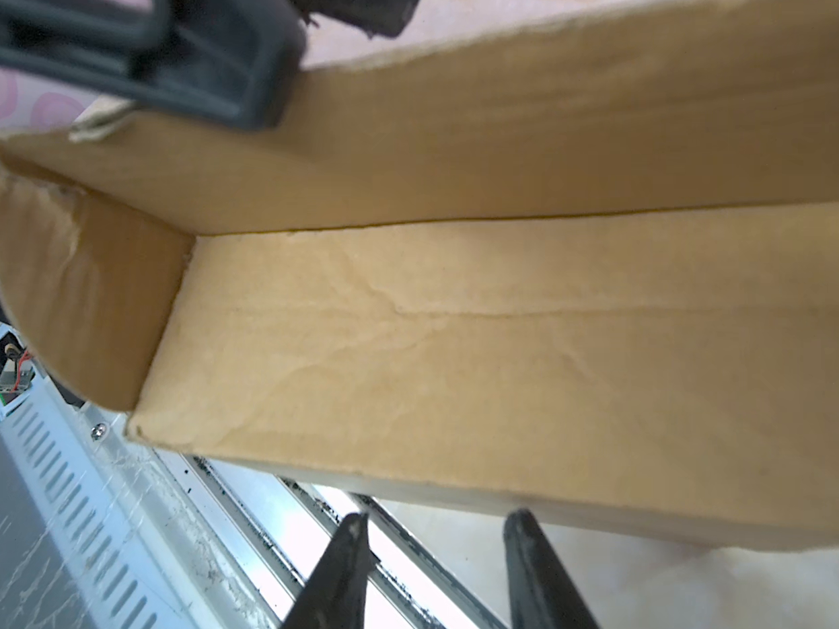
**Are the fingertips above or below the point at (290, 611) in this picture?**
above

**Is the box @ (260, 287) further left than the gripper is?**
yes

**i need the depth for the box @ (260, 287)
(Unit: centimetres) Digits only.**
10.8

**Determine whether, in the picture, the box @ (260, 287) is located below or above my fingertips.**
above

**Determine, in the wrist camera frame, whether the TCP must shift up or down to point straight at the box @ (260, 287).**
up

